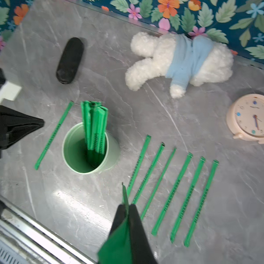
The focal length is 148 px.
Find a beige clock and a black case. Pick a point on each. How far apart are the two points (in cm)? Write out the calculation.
Beige clock: pixel (255, 119), depth ~ 41.3 cm
Black case: pixel (70, 60), depth ~ 51.1 cm
Offset across the image ~ 58.3 cm
Depth offset = 51.1 - 41.3 = 9.8 cm
Distance = sqrt(offset across the image**2 + depth offset**2) = sqrt(58.3**2 + 9.8**2) = 59.1 cm
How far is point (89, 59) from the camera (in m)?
0.545
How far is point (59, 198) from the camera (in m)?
0.453
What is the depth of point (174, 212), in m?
0.414
